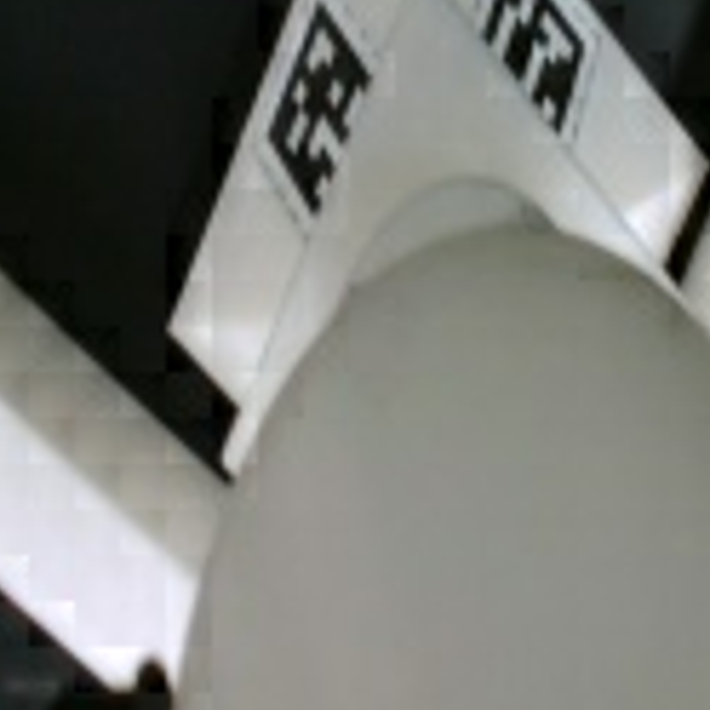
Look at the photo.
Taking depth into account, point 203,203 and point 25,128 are 3.8 centimeters apart.
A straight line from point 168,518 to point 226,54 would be 5.7 centimeters long.
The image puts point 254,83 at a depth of 19.9 centimeters.
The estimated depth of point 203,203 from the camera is 20.3 centimeters.
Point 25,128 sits 20.1 centimeters from the camera.
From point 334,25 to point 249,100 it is 2.3 centimeters.
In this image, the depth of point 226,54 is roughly 19.8 centimeters.
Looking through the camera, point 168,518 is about 18.9 centimeters away.
